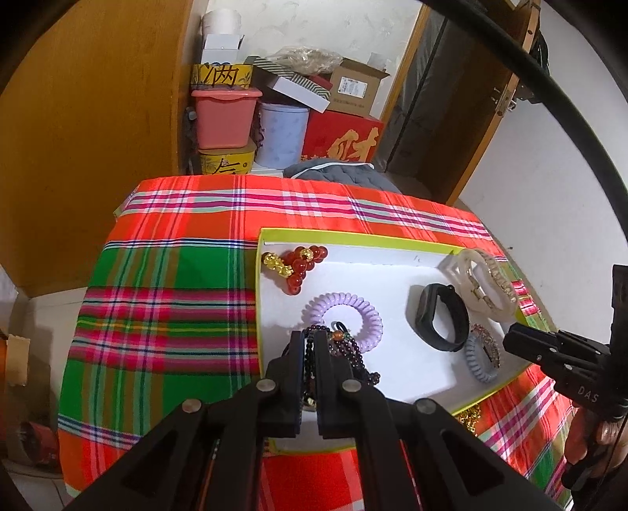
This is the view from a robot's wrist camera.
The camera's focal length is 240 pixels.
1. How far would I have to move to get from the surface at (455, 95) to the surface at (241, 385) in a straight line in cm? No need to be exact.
Roughly 220 cm in a straight line.
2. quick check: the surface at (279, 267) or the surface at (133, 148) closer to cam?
The surface at (279, 267) is the nearer one.
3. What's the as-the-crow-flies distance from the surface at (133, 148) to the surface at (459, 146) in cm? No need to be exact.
Roughly 197 cm.
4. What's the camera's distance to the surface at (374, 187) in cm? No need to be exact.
It's roughly 79 cm from the lens.
